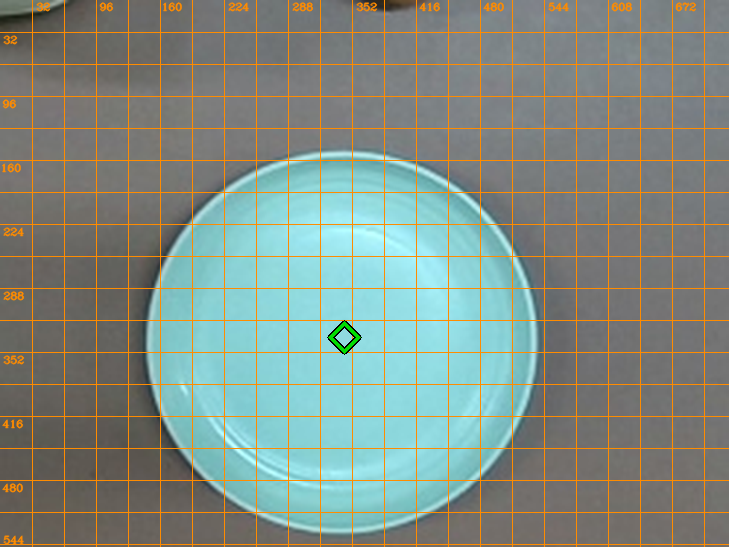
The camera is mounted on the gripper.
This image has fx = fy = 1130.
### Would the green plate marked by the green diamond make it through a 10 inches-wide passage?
yep

